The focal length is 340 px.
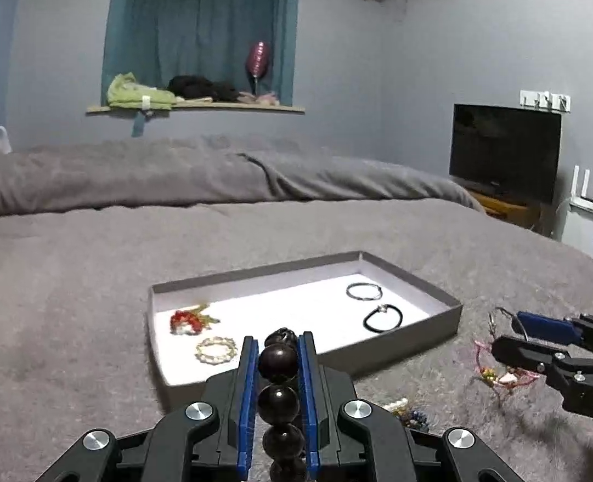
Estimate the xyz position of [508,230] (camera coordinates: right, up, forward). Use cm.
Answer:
(56.9, 3.7, 77.9)

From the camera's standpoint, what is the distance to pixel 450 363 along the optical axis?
0.277 m

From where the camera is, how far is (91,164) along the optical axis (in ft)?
2.801

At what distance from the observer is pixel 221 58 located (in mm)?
2695

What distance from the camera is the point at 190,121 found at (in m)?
2.242

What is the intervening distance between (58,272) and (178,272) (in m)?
0.199

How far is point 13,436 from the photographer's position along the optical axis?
14.4 cm

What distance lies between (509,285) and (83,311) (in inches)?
23.34

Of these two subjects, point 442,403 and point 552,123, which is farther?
point 552,123

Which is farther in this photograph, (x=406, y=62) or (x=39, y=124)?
(x=406, y=62)

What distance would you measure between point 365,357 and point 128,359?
21.2 cm

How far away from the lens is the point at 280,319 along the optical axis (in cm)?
36.2

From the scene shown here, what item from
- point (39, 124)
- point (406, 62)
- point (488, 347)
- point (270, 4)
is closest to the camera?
point (488, 347)

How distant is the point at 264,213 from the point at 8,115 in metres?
2.241

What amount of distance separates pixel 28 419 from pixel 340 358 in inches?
9.99

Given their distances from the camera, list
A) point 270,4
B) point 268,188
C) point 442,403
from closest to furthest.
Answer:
point 442,403, point 268,188, point 270,4

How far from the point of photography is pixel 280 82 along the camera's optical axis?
8.231ft

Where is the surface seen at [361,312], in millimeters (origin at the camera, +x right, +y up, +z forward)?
(75, -81, 378)

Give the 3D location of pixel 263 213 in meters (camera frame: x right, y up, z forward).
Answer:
(-0.078, 0.064, 0.789)

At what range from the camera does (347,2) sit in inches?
92.74

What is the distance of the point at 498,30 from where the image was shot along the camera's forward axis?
152.5 cm

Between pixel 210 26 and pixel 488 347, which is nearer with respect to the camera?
pixel 488 347

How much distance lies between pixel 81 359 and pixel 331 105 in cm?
269.1
